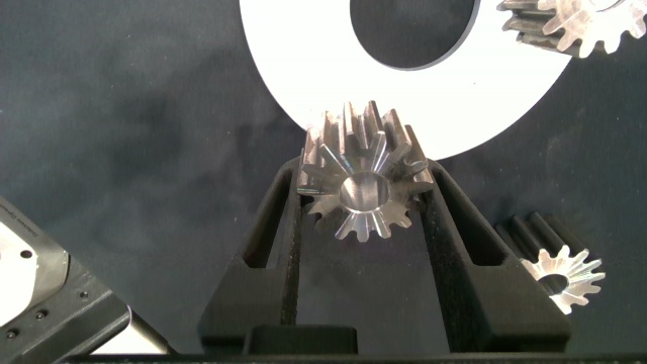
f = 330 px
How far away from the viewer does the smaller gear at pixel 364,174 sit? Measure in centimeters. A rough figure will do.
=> 10 centimeters
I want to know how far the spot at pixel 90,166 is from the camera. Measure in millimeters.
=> 177 millimeters
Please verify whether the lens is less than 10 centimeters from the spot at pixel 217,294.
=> yes
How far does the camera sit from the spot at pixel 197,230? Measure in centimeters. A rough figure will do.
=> 19 centimeters
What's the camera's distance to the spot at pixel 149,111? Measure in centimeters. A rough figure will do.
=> 16 centimeters
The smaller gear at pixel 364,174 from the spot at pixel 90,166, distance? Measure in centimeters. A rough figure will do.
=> 16 centimeters
